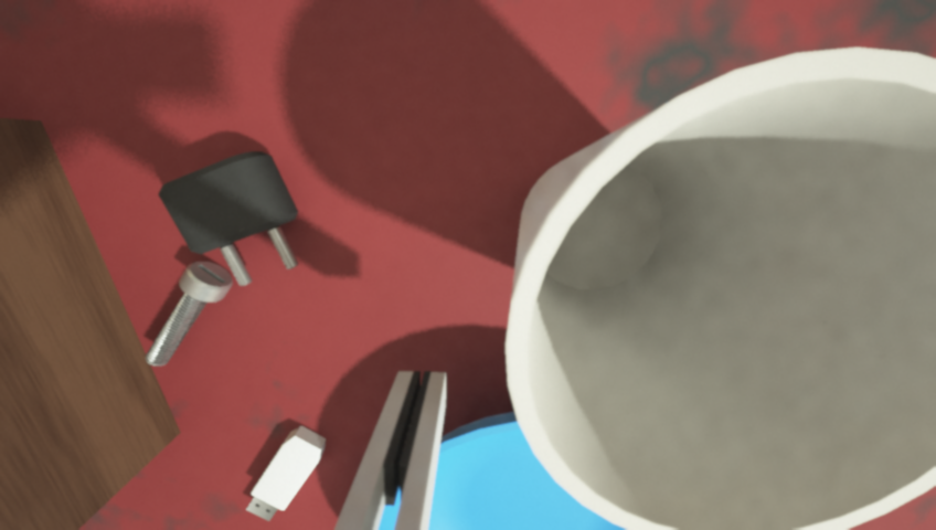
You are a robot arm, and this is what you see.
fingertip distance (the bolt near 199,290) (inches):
3.5
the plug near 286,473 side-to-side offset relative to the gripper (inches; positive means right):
-2.6
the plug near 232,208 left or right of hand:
left
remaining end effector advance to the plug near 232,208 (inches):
0.9
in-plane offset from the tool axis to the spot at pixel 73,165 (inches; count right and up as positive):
-5.1, 2.4
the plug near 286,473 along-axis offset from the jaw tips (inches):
1.7
